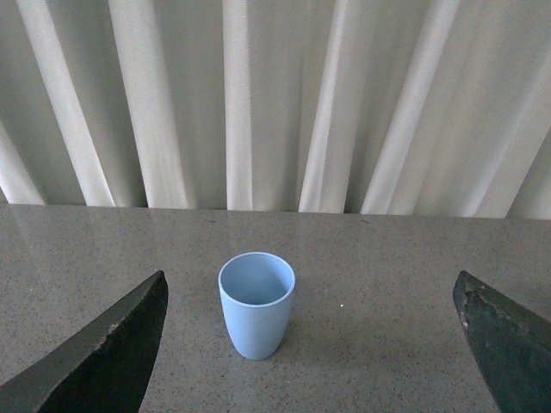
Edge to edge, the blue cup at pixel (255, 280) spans 6.8 centimetres.
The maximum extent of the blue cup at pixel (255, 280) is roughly 11.7 centimetres.
